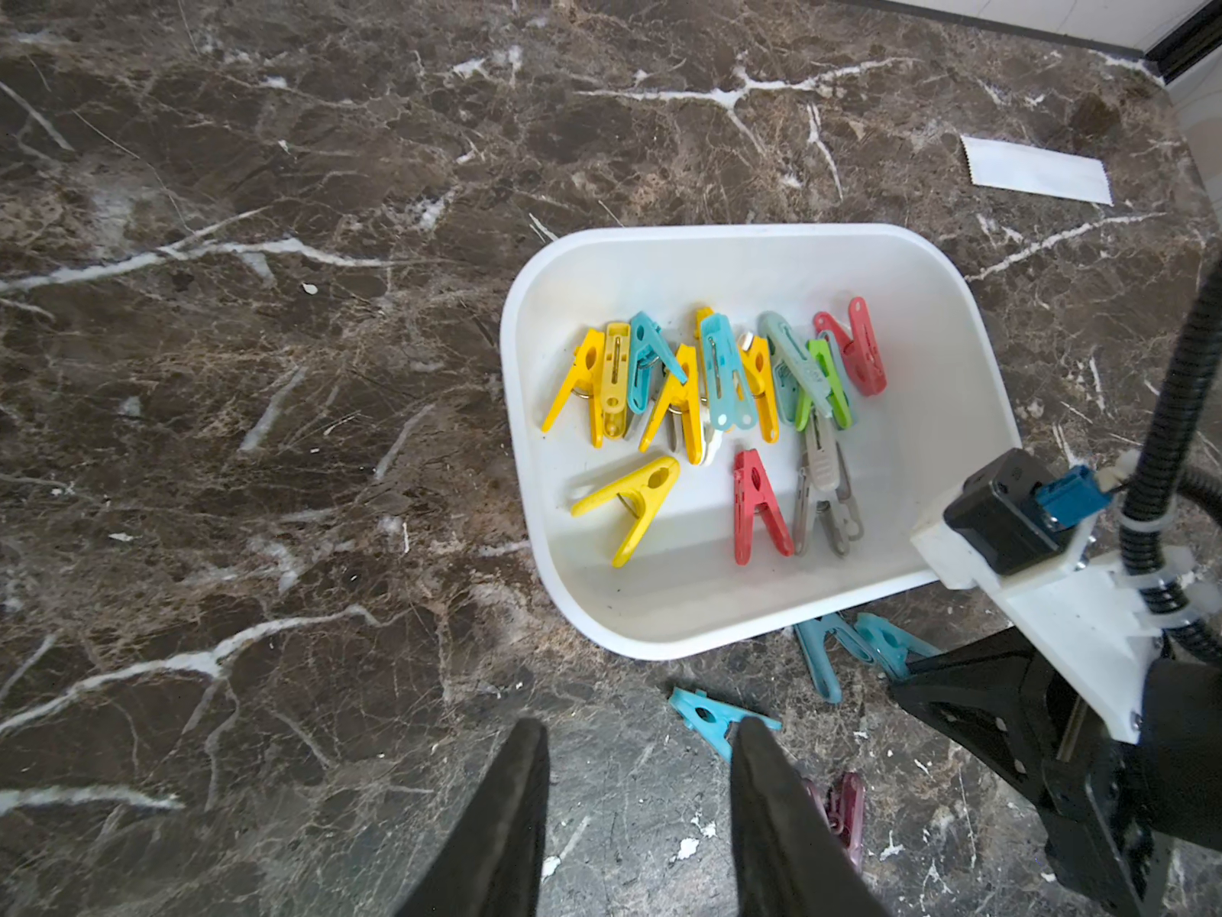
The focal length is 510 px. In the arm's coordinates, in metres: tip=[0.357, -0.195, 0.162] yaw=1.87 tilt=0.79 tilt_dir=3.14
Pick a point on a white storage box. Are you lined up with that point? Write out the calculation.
White storage box: at (677, 603)
Spot straight below the gripper: (544, 670)
Gap right in the picture ≈ 0.062 m
Gap up in the picture ≈ 0.027 m
Picture right, in the arm's axes = (cos(yaw), sin(yaw)) = (cos(1.87), sin(1.87)) = (-0.295, 0.956)
Picture up, in the arm's axes = (-sin(yaw), cos(yaw)) = (-0.956, -0.295)
Move = gap right × picture right + gap up × picture up = 0.062 × (-0.295, 0.956) + 0.027 × (-0.956, -0.295) = (-0.044, 0.051) m
Target = tip + move = (0.357, -0.195) + (-0.044, 0.051) = (0.313, -0.144) m
Distance to move = √((-0.044)² + 0.051²) = 0.067 m
Lined up (within 0.02 m)? 0.067 ≥ 0.02, so no
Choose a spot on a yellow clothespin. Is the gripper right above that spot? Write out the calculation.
Yellow clothespin: at (641, 488)
Spot straight below the gripper: (544, 670)
Gap right in the picture ≈ 0.041 m
Gap up in the picture ≈ 0.076 m
Picture right, in the arm's axes = (cos(yaw), sin(yaw)) = (cos(1.87), sin(1.87)) = (-0.295, 0.956)
Picture up, in the arm's axes = (-sin(yaw), cos(yaw)) = (-0.956, -0.295)
Move = gap right × picture right + gap up × picture up = 0.041 × (-0.295, 0.956) + 0.076 × (-0.956, -0.295) = (-0.085, 0.017) m
Target = tip + move = (0.357, -0.195) + (-0.085, 0.017) = (0.272, -0.178) m
Distance to move = √((-0.085)² + 0.017²) = 0.087 m
Lined up (within 0.02 m)? 0.087 ≥ 0.02, so no
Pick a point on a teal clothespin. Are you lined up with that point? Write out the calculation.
Teal clothespin: at (708, 714)
Spot straight below the gripper: (544, 670)
Gap right in the picture ≈ 0.077 m
Gap up in the picture ≈ -0.021 m
Picture right, in the arm's axes = (cos(yaw), sin(yaw)) = (cos(1.87), sin(1.87)) = (-0.295, 0.956)
Picture up, in the arm's axes = (-sin(yaw), cos(yaw)) = (-0.956, -0.295)
Move = gap right × picture right + gap up × picture up = 0.077 × (-0.295, 0.956) + (-0.021) × (-0.956, -0.295) = (-0.003, 0.080) m
Target = tip + move = (0.357, -0.195) + (-0.003, 0.080) = (0.354, -0.115) m
Distance to move = √((-0.003)² + 0.080²) = 0.080 m
Lined up (within 0.02 m)? 0.080 ≥ 0.02, so no
